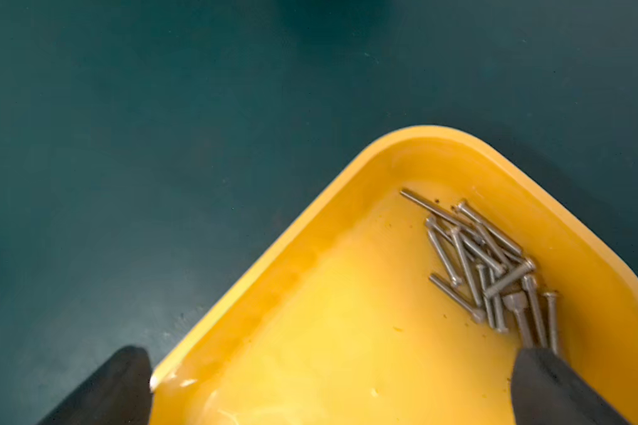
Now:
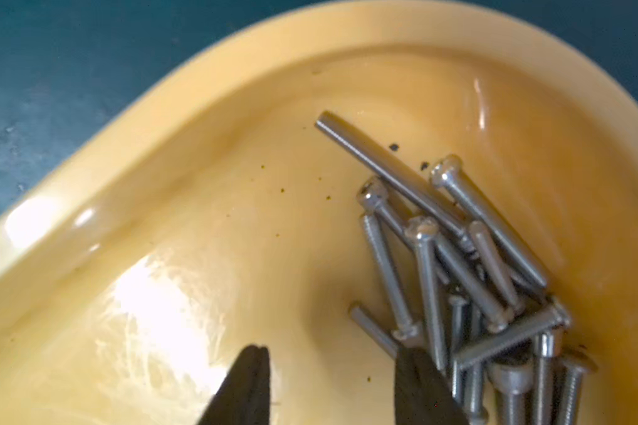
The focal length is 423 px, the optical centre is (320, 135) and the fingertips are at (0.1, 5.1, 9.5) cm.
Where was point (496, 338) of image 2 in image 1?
[502, 279]
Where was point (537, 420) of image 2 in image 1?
[538, 326]
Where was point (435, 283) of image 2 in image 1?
[465, 255]
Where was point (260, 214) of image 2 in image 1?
[381, 237]
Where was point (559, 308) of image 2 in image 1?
[529, 262]
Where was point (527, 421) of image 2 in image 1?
[534, 328]
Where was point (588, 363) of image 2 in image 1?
[560, 295]
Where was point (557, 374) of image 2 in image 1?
[541, 300]
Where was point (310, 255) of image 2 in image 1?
[405, 254]
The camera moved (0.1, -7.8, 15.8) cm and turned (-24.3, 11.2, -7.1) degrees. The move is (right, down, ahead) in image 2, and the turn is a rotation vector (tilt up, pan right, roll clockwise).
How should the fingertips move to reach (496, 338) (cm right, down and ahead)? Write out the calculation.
In image 1: (502, 279)
Lens distortion: small
Corrected for the turn = (502, 279) rotated by (24.3, -11.2, 7.1) degrees = (396, 106)
Disparity in y = 106 - 338 = -232 px
Pixels from centre = 106 - 135 = -29 px
Depth = (focal length * move down - pixels from centre * move ahead) / disparity = (423 * (-7.8) - (-29) * 15.8) / (-232) = (-3299.4 - (-458.2)) / (-232) = -2841.2 / (-232) = 12.2 cm
Right of the camera ≈ 5.1 cm
Down from the camera ≈ 5.5 cm
Offset = (right, down, depth) - fingertips = (5.1, 5.5, 12.2) - (0.1, 5.1, 9.5) = (5.0, 0.4, 2.7) cm
Is that point where the fingertips would close? no
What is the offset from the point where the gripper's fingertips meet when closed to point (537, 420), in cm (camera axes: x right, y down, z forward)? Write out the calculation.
In image 1: (538, 326)
Lens distortion: small
Corrected for the turn = (538, 326) rotated by (24.3, -11.2, 7.1) degrees = (416, 145)
Disparity in y = 145 - 420 = -275 px
Pixels from centre = 145 - 135 = 10 px
Depth = (focal length * move down - pixels from centre * move ahead) / disparity = (423 * (-7.8) - 10 * 15.8) / (-275) = (-3299.4 - 158) / (-275) = -3457.4 / (-275) = 12.6 cm
Right of the camera ≈ 6.5 cm
Down from the camera ≈ 8.0 cm
Offset = (right, down, depth) - fingertips = (6.5, 8.0, 12.6) - (0.1, 5.1, 9.5) = (6.4, 2.9, 3.1) cm
Is that point where the fingertips would close? no
